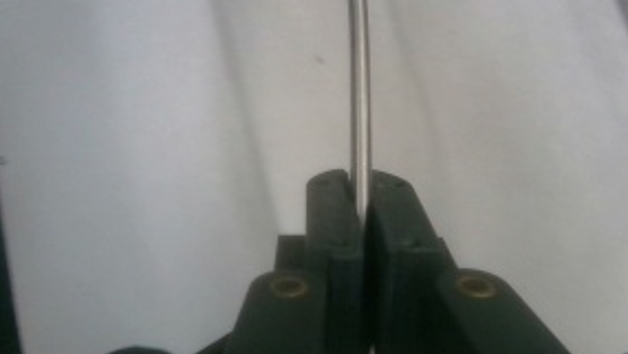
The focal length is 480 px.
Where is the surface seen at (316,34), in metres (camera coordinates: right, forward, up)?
(0.001, 0.172, 0.052)

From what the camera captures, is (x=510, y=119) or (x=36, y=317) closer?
(x=36, y=317)

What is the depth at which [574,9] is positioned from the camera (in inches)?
7.51

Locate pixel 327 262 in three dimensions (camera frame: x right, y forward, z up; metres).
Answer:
(0.002, 0.076, -0.014)

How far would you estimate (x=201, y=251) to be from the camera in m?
0.149

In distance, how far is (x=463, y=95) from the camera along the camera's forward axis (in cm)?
17.5

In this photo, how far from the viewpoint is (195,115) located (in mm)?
159

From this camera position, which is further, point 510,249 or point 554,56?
point 554,56

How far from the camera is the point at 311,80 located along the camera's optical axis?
16.8 centimetres

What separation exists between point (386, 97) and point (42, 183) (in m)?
0.116

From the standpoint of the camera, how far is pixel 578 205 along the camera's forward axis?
0.171 m

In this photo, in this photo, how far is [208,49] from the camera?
0.165 m

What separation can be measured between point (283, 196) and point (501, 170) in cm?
7.8

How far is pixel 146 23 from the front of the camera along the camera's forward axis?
0.538 ft

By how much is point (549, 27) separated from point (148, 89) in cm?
15.3

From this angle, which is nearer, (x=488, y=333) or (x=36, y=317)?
(x=488, y=333)

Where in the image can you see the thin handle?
[358,78]

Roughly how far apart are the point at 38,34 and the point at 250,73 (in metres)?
0.071
